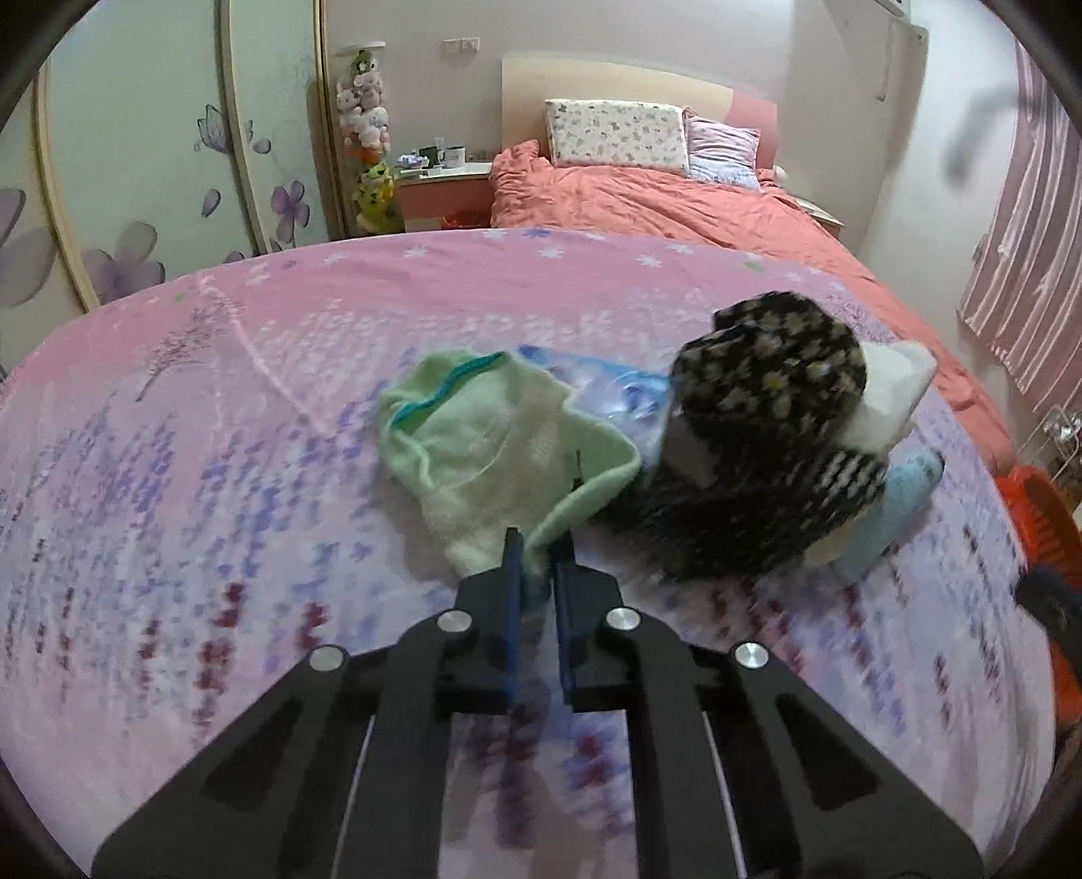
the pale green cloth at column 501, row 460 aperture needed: 6.5 centimeters
